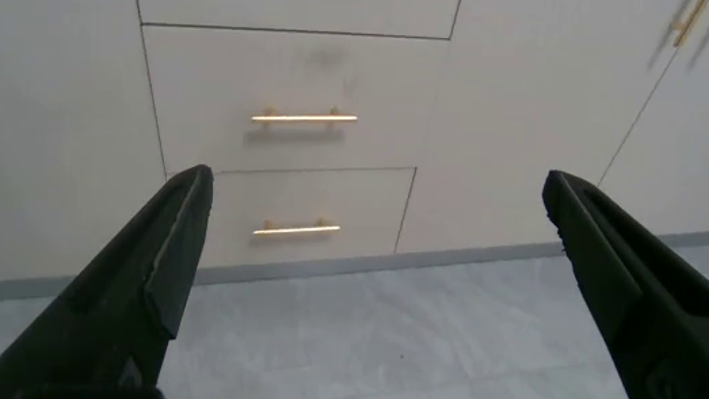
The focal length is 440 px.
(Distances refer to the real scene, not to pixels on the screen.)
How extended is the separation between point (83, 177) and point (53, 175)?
37 millimetres

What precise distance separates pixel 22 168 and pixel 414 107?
546mm

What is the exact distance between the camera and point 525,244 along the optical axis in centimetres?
102.5

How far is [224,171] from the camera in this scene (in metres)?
0.658

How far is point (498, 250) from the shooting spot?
41.02 inches

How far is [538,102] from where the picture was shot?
2.320 ft

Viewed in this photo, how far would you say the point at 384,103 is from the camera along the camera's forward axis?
2.104 feet

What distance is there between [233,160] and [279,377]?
0.401 m

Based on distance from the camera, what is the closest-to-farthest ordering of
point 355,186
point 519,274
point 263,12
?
point 263,12 → point 355,186 → point 519,274

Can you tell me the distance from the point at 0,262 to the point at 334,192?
0.532m

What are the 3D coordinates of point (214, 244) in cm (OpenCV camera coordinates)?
(-23.7, 7.7, 75.1)

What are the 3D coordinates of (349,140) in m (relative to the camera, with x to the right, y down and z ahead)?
(-0.008, -0.090, 0.673)

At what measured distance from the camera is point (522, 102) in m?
0.700

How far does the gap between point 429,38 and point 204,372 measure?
0.650 m

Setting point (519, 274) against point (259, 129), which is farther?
point (519, 274)

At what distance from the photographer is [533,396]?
0.853 m

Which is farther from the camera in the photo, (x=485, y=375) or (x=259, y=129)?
(x=485, y=375)

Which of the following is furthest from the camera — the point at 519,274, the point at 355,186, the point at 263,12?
the point at 519,274

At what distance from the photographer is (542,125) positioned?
0.744m

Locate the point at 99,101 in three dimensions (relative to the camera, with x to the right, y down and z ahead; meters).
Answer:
(-0.315, -0.122, 0.538)

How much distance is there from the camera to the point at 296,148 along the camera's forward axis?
65.9cm

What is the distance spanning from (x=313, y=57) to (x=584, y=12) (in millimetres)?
386

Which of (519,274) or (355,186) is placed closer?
(355,186)
